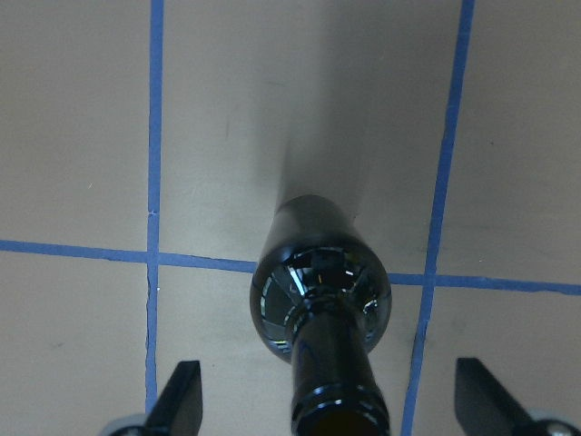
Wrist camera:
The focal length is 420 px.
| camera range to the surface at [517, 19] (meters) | 0.326 |
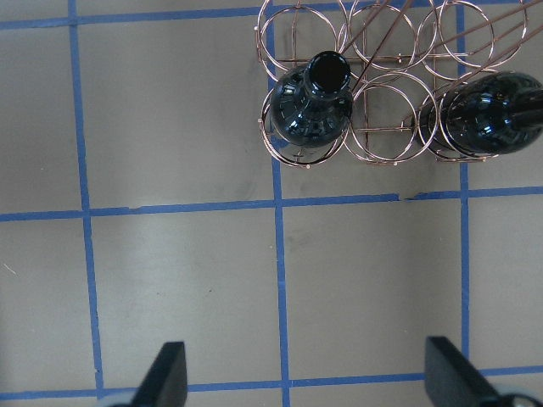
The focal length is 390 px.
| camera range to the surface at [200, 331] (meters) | 0.511 |
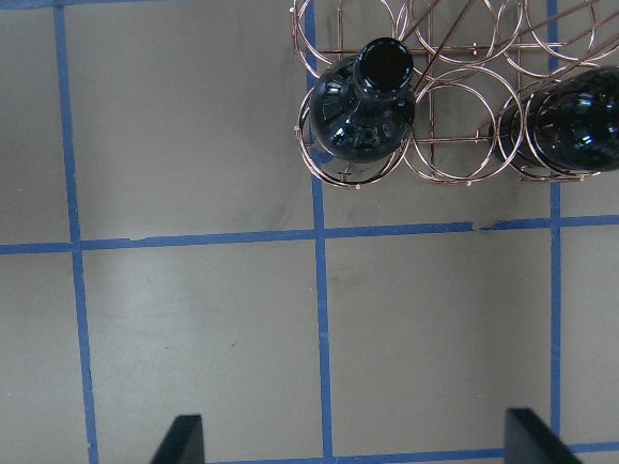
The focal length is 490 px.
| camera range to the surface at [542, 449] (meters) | 0.120 |
